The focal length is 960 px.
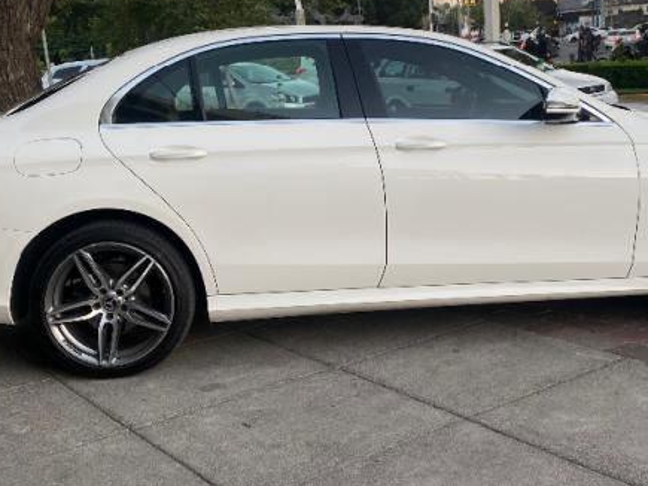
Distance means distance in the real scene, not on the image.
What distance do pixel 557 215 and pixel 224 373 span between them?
1.70 m

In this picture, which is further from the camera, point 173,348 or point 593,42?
point 593,42

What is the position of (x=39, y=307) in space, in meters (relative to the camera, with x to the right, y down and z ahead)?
(-1.24, 0.28, 4.32)

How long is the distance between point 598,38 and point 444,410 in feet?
116

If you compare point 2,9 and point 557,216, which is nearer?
point 557,216

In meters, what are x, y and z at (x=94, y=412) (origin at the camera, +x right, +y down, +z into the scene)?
(-0.95, 0.70, 4.10)

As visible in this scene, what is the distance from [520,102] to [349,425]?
174 centimetres

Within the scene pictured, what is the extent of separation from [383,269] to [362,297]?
162mm

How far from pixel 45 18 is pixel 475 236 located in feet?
27.7

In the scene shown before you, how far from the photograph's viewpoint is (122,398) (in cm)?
423

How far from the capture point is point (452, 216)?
4.35 metres

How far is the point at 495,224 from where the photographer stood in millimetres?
4380

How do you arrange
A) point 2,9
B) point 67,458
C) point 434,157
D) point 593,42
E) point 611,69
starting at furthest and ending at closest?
point 593,42 → point 611,69 → point 2,9 → point 434,157 → point 67,458

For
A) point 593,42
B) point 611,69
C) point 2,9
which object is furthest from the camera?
point 593,42

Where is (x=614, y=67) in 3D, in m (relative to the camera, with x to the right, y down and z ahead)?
(6.69, -4.03, 21.72)

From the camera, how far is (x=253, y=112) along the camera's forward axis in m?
4.39

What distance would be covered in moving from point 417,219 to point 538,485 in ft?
5.02

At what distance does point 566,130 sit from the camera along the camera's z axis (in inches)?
173

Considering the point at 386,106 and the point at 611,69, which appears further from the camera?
the point at 611,69

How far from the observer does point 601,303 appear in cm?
517

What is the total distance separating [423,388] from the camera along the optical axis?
13.4 ft

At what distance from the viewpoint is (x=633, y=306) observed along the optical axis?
5090 millimetres

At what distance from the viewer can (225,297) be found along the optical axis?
14.4 feet
